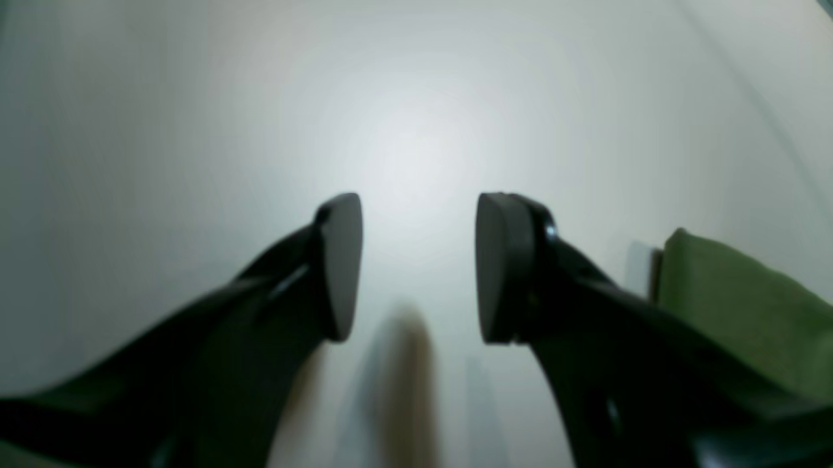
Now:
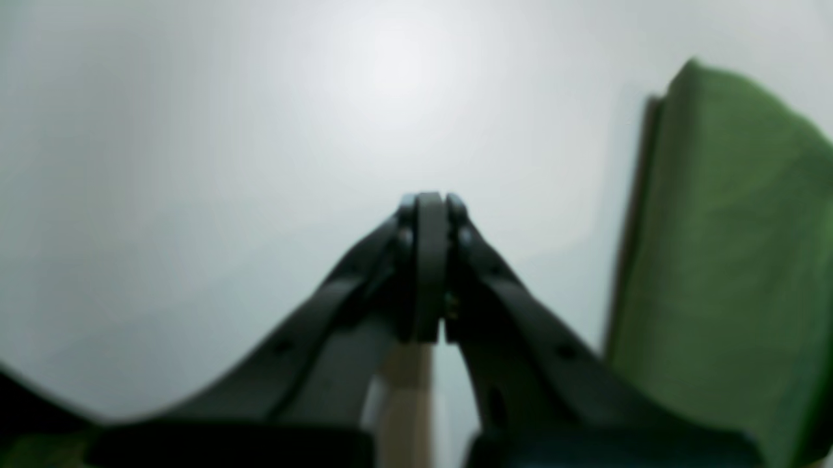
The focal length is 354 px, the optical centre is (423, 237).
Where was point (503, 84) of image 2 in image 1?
hidden
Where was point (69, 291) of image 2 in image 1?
out of view
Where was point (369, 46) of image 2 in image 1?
[419, 264]
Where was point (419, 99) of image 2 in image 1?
[458, 298]
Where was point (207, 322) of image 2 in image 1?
out of view
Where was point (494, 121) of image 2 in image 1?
hidden
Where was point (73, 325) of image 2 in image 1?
out of view
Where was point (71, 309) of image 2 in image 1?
out of view
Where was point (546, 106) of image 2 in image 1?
hidden
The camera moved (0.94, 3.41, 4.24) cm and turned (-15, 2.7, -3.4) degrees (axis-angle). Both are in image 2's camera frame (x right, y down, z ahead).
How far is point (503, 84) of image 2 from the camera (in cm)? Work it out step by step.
Match in image 1: hidden, so can't triangulate
Depth ≈ 13.5 cm
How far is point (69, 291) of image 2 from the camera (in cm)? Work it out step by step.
Match in image 1: out of view, so can't triangulate
Depth ≈ 9.2 cm
